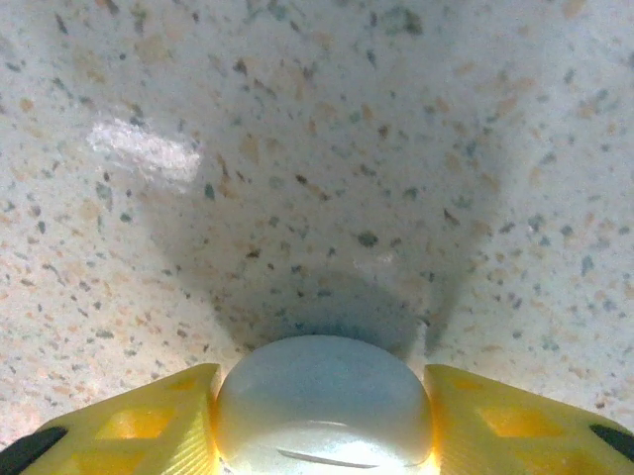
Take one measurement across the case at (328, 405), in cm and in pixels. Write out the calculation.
Physical span: about 4.3 cm
Endpoints: (218, 405), (429, 405)
Span in pixels = 429 - 218 = 211 px
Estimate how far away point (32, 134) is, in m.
0.068
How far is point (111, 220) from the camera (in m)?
0.077
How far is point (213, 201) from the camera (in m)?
0.073
